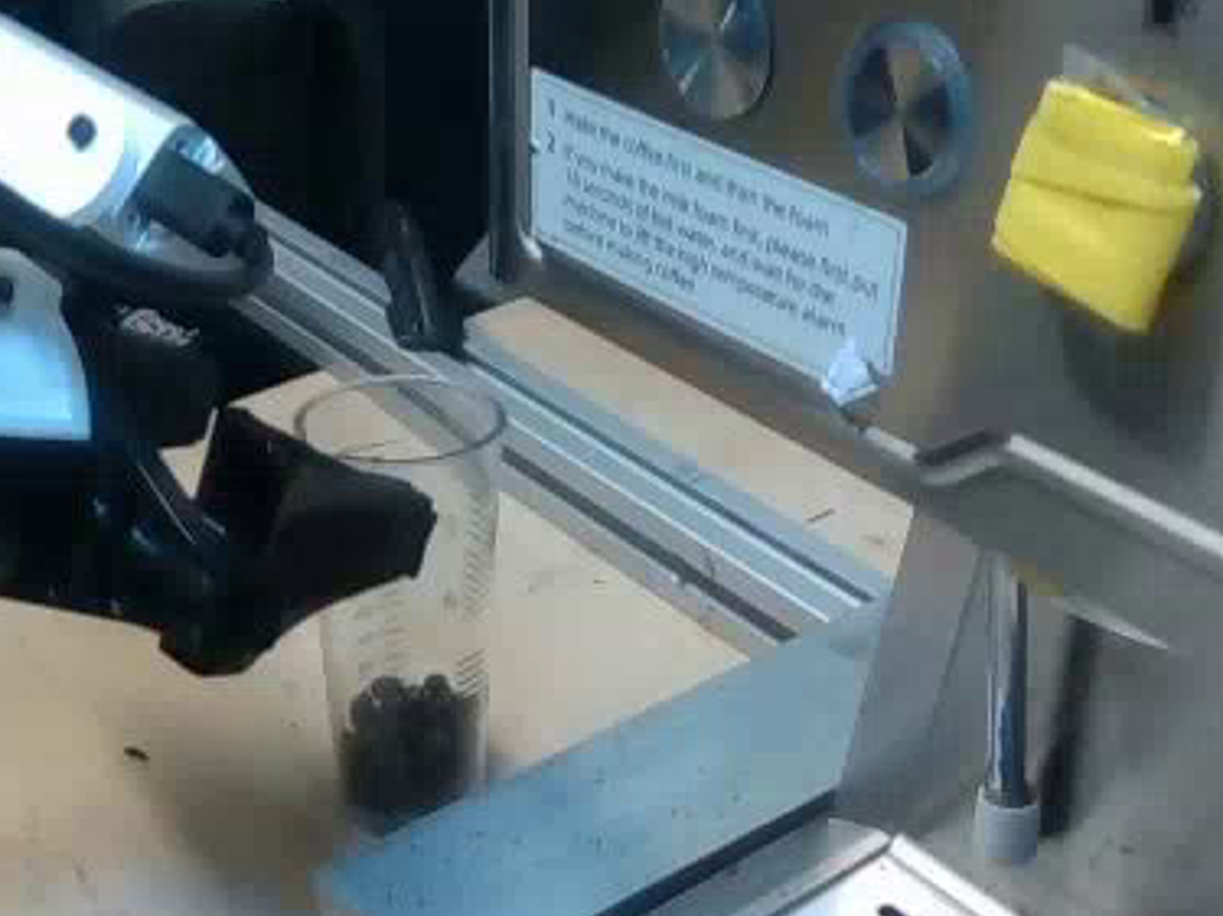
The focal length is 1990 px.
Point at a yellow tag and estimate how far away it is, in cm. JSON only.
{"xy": [1100, 184], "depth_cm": 20.2}
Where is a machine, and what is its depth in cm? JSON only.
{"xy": [859, 246], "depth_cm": 24.0}
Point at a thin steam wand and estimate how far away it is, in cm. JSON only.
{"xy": [1006, 686], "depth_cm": 39.4}
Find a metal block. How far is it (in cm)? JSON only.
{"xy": [591, 849], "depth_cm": 45.9}
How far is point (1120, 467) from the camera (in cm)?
22.0
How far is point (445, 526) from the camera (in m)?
0.481
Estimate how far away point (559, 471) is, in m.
0.646
